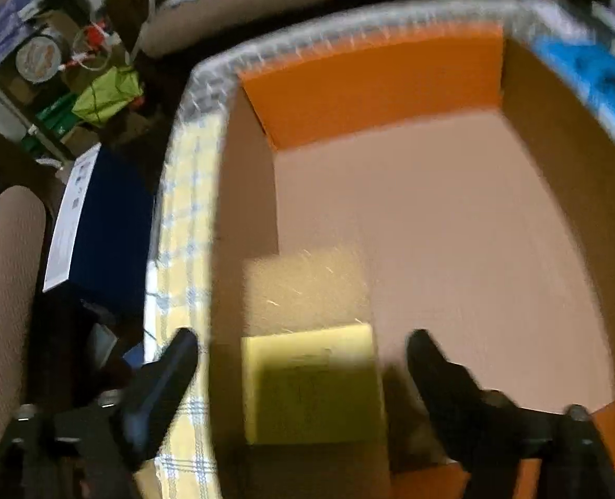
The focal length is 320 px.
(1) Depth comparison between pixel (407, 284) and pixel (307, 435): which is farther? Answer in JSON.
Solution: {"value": "pixel (407, 284)"}
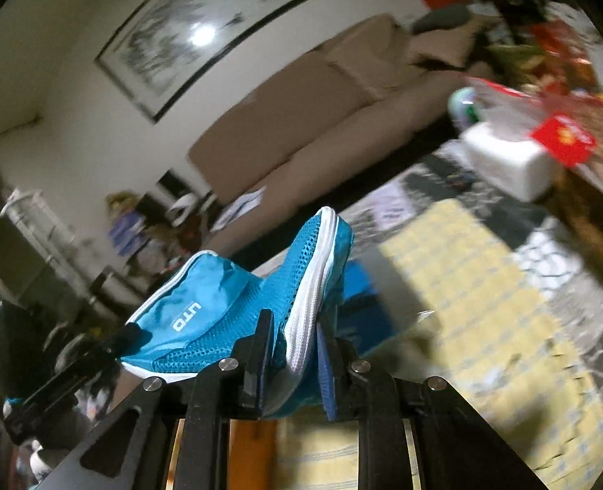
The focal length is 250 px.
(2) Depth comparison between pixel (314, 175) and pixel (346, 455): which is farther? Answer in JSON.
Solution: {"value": "pixel (314, 175)"}
